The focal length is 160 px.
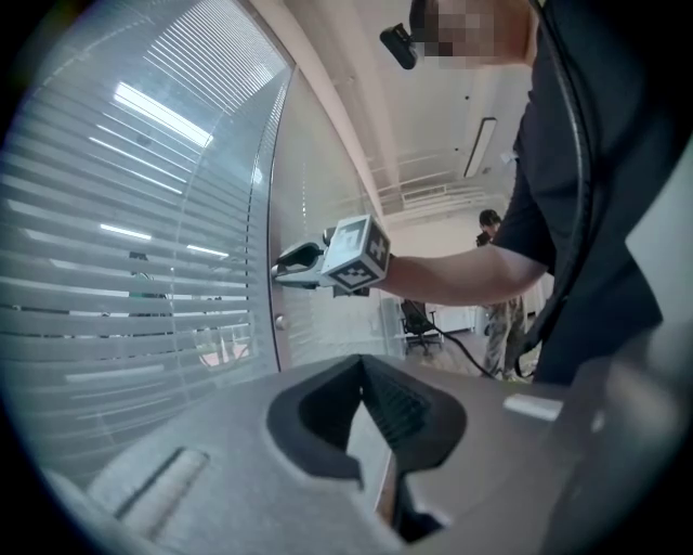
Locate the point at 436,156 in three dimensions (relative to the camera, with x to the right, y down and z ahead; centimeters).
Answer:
(144.8, -200.1, 223.7)

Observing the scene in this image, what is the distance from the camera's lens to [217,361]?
0.18 meters

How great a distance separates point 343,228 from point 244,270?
7.48 inches

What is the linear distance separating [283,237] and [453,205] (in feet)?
11.03

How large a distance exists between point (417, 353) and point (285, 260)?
274.8 cm

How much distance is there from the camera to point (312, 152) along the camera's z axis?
580mm

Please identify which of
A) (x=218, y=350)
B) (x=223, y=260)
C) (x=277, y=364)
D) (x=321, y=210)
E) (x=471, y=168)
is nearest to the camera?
(x=218, y=350)

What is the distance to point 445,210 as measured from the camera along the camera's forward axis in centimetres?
285.2

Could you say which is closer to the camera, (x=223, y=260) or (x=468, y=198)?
(x=223, y=260)

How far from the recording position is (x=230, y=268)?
0.766ft

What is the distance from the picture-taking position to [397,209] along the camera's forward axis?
3219 mm

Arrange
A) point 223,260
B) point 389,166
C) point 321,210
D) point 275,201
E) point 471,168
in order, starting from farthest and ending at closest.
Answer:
point 389,166 > point 471,168 > point 321,210 > point 275,201 > point 223,260

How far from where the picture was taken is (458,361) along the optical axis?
175.9 cm

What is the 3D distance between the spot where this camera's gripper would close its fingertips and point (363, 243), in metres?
0.12

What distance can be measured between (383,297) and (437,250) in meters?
2.35

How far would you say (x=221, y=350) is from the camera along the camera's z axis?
19.2 cm

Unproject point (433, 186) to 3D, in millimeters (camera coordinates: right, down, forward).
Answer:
(1501, -1602, 2602)

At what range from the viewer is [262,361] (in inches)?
9.92

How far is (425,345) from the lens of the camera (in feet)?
8.60

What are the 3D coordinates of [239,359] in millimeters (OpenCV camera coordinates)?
(-178, 135, 216)

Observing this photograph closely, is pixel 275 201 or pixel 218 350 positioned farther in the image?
pixel 275 201

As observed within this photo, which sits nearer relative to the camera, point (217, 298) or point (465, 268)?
point (217, 298)

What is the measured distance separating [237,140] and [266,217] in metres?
0.19

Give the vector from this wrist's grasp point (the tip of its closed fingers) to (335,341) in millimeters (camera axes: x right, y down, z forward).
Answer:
(-60, 166, 401)

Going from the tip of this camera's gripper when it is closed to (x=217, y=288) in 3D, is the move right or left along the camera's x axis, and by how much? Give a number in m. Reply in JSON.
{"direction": "left", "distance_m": 0.211}

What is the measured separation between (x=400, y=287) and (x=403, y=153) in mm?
2890

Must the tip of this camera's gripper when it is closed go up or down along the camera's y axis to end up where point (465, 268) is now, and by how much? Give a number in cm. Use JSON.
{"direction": "up", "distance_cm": 6.4}
